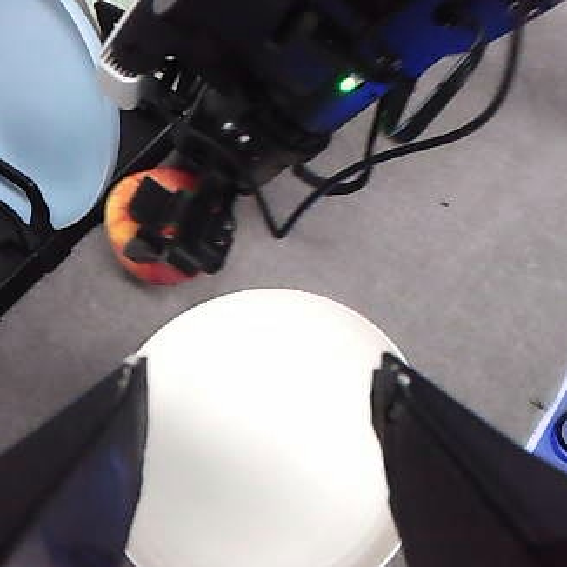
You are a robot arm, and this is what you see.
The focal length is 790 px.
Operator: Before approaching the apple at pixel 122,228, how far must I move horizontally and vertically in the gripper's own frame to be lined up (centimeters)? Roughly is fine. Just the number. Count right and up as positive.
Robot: (-9, -12)
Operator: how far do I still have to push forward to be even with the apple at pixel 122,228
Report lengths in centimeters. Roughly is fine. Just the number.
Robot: 38
